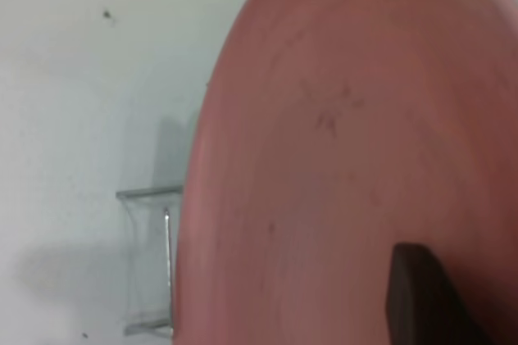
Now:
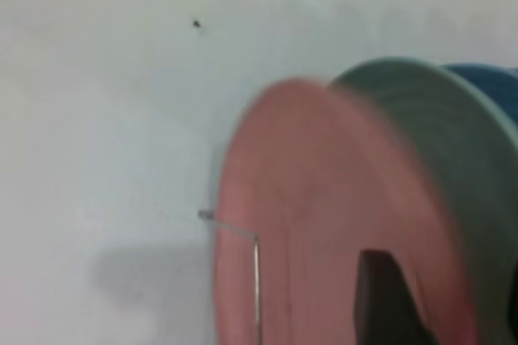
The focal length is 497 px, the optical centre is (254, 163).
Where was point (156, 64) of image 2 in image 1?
[66, 51]
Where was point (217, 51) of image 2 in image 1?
[127, 39]
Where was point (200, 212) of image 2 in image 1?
[118, 193]
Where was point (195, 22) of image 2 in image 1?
[105, 13]
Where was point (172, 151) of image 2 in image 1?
[85, 134]
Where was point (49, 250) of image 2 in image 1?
out of view
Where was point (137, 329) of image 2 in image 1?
[55, 302]
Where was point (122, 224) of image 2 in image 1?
[37, 204]
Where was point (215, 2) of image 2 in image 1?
out of view
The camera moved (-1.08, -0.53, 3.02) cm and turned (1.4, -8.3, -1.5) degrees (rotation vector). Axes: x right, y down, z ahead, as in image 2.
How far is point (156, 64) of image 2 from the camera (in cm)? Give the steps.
Match in image 1: (66, 51)
Lens distortion: small
With the camera's turn undone = (66, 51) rotated by (-1.4, 8.3, 1.5) degrees = (148, 64)
Disparity in x = 148 - 156 = -8 px, too small to triangulate
Estimated depth ≈ 31.3 cm
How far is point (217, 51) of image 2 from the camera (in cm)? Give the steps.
Match in image 1: (127, 39)
Lens distortion: small
With the camera's turn undone = (127, 39) rotated by (-1.4, 8.3, 1.5) degrees = (205, 53)
Disparity in x = 205 - 217 = -12 px
Pixels from centre = 205 - 254 = -49 px
Depth = (focal length · move right - pixels from centre · move ahead) / disparity = (497 · (-1.08) - (-49) · 3.02) / (-12) = (-536.76 - (-147.98)) / (-12) = -388.78 / (-12) = 32.4 cm
